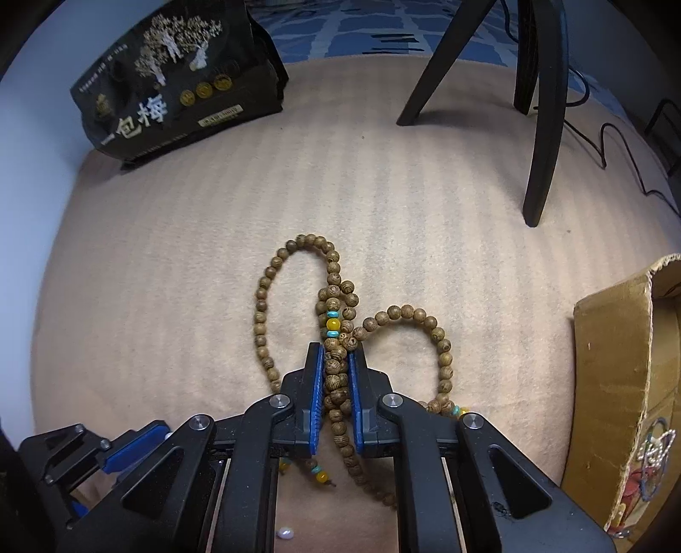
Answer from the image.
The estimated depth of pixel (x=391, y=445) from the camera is 0.064 m.
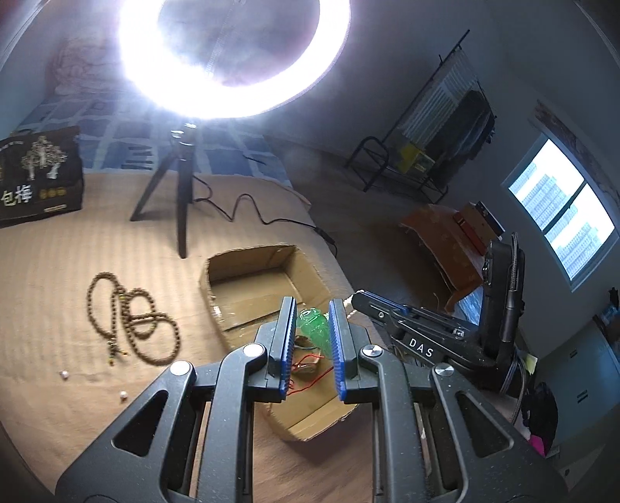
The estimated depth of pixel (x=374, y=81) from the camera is 1.550 m.
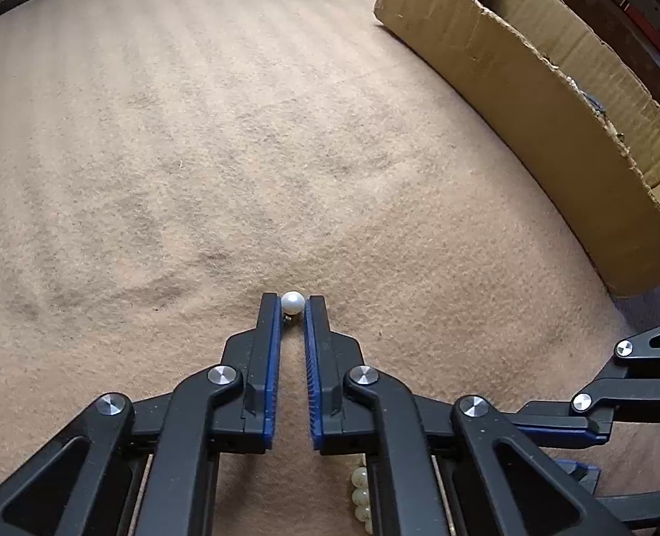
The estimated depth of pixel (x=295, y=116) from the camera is 0.156 m.
